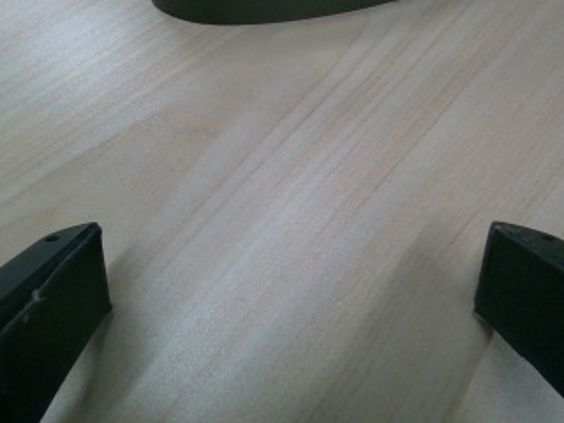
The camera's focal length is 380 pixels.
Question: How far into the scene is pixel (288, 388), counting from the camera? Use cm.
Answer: 9.8 cm.

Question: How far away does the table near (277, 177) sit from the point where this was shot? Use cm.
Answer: The camera is 12.2 cm from the table near (277, 177).

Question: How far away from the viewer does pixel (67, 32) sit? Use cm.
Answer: 14.1 cm, roughly.

